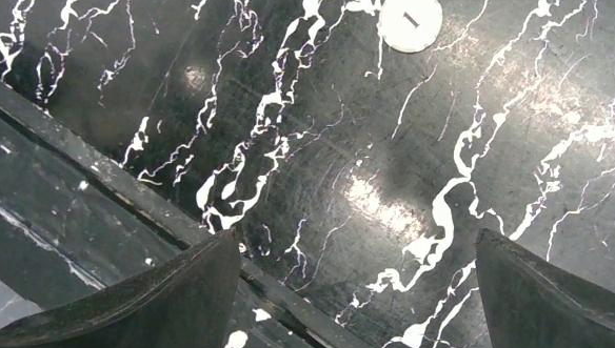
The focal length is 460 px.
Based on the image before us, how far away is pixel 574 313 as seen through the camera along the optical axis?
0.074 meters

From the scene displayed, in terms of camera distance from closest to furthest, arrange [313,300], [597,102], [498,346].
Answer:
[498,346], [597,102], [313,300]

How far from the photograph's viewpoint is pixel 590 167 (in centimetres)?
25.7

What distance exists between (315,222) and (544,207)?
15.0cm

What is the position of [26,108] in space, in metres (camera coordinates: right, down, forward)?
(-0.216, -0.051, 0.381)

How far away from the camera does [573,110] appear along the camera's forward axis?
0.257m

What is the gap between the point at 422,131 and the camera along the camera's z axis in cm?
28.6

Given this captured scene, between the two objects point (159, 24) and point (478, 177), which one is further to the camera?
point (159, 24)

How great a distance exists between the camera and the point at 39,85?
37.2cm

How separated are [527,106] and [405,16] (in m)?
0.093

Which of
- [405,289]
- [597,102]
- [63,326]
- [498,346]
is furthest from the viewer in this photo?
[405,289]

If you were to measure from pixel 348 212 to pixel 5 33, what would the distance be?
0.974 feet

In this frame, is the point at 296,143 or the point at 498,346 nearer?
the point at 498,346

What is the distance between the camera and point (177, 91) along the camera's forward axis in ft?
1.105

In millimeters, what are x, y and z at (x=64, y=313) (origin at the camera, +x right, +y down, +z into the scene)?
(-43, 25, 86)

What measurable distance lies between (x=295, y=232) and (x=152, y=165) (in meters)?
0.118

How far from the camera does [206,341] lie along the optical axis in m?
0.120

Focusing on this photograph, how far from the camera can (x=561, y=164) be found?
26.2 centimetres

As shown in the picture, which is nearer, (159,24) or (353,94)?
(353,94)

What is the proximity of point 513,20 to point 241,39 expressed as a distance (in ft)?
0.578

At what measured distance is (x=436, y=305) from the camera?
0.295 metres

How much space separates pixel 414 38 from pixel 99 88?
0.763ft

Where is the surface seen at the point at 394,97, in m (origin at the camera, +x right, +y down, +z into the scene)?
(0.056, -0.049, 0.290)
